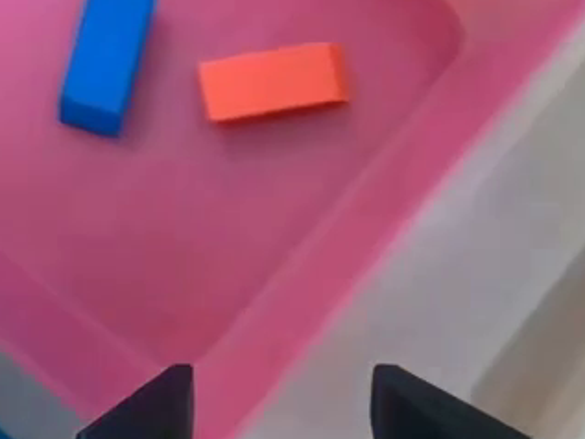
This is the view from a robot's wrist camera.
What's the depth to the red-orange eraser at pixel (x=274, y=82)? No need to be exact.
0.19m
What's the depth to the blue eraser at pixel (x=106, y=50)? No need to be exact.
0.19m
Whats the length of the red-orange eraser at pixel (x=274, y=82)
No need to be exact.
0.05m
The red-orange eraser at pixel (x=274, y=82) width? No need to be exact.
0.02m
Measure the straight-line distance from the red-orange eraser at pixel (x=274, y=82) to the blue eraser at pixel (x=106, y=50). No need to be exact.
0.05m
